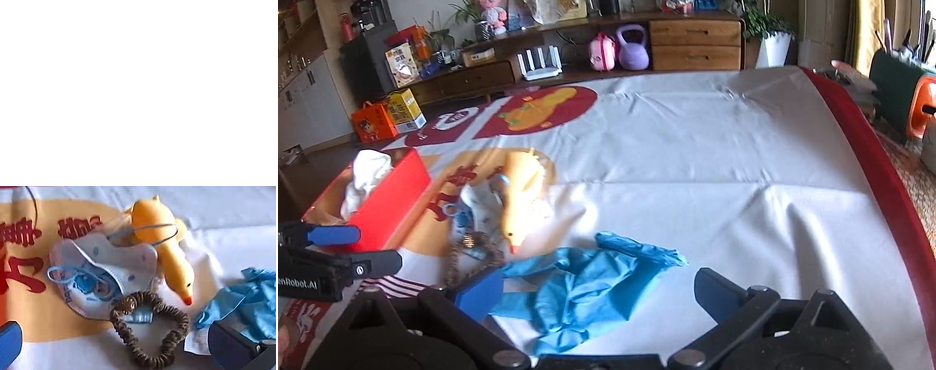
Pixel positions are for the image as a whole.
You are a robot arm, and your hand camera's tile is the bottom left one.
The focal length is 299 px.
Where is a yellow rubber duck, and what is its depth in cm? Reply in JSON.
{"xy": [164, 246], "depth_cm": 27.5}
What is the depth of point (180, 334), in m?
0.233
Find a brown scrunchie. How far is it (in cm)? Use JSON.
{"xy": [150, 330], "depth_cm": 24.9}
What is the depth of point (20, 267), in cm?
28.8
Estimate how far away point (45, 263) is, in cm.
30.0
